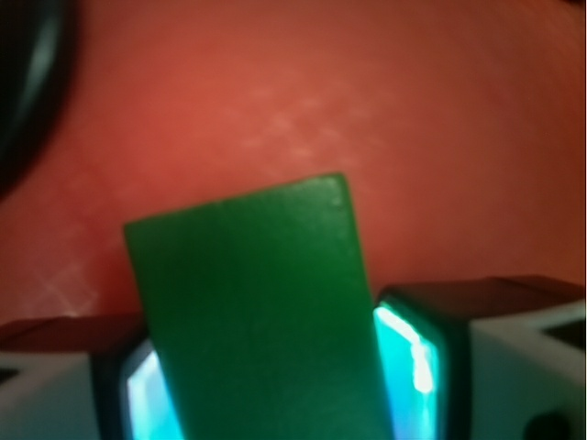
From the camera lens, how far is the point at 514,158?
0.08m

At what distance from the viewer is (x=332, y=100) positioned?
79 mm

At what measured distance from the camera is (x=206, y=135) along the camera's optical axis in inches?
3.01

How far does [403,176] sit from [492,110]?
34 millimetres

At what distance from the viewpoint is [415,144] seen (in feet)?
0.27

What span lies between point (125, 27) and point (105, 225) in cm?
5.1

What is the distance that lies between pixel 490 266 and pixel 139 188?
99 millimetres

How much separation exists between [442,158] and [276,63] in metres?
0.05

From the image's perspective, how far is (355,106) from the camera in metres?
0.08

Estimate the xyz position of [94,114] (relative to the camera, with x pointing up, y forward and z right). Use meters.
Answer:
(0.028, 0.073, -0.046)

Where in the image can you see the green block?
(252,293)

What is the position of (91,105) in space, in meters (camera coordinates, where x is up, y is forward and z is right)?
(0.030, 0.073, -0.047)

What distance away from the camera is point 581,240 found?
8.7cm

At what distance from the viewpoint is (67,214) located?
7.4cm

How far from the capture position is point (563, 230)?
0.09 metres
